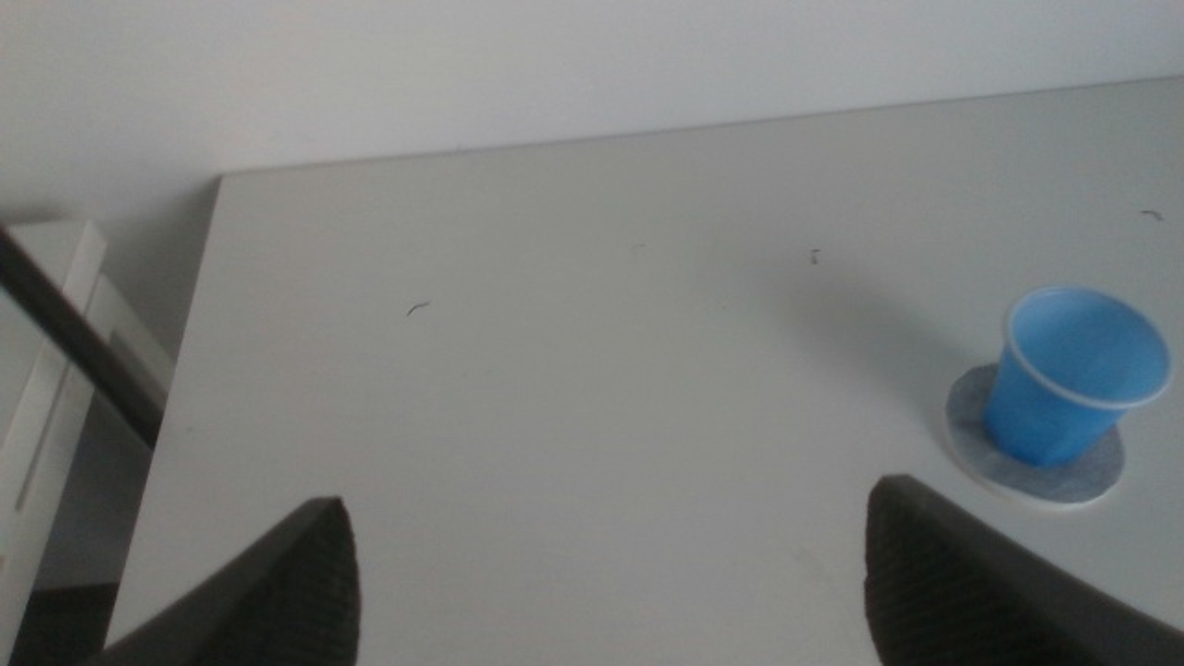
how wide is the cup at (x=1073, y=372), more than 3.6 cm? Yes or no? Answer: yes
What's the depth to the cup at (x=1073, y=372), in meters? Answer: Depth: 0.40 m.
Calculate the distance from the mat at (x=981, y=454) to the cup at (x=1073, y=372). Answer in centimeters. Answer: About 6 cm.
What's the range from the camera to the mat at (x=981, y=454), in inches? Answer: 17 in, roughly.
